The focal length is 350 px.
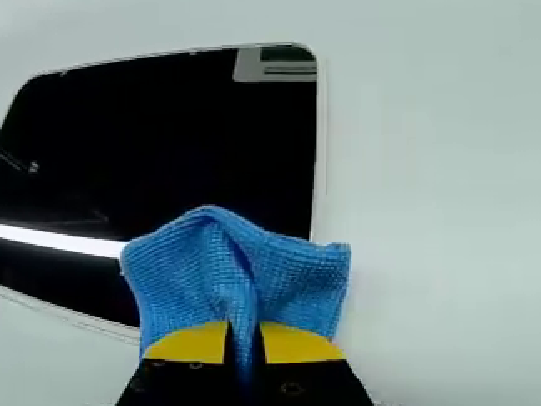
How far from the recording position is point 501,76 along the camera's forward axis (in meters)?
0.166

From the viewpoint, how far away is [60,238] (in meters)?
0.160

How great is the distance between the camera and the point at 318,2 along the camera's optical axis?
0.207 meters

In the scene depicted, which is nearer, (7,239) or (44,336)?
(44,336)

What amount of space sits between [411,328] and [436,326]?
0.037ft

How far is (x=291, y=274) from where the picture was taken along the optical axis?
104 mm

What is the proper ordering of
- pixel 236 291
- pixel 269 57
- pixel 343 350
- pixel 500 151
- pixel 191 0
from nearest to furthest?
pixel 236 291, pixel 343 350, pixel 500 151, pixel 269 57, pixel 191 0

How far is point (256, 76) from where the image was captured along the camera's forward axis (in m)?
0.181

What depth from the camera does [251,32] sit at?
20.3cm

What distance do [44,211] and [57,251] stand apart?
2.9 centimetres

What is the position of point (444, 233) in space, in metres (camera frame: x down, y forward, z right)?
(0.015, 0.142, 0.077)

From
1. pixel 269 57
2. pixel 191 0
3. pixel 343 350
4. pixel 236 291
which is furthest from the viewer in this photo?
pixel 191 0

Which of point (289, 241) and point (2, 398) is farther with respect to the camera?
point (2, 398)

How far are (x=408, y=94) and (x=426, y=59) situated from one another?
0.103ft

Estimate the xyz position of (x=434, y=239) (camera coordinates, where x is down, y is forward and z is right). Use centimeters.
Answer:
(1.7, 14.1, 7.2)

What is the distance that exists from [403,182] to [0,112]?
0.973 ft

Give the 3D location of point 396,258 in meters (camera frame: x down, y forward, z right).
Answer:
(0.024, 0.141, 0.053)

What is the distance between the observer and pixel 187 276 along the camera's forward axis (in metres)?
0.116

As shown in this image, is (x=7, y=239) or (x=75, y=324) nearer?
(x=75, y=324)

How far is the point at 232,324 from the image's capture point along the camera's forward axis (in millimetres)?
104

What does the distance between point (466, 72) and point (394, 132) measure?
66 mm

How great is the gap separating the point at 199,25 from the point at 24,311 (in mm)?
213

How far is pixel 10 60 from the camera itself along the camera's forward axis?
25.0cm
